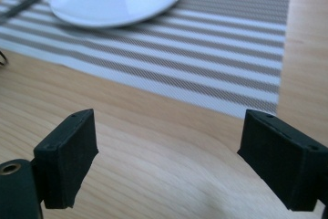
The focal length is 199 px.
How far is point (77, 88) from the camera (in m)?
0.207
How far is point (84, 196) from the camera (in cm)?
14.4
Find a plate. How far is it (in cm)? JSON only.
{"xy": [108, 9], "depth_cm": 28.5}
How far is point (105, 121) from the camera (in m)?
0.179
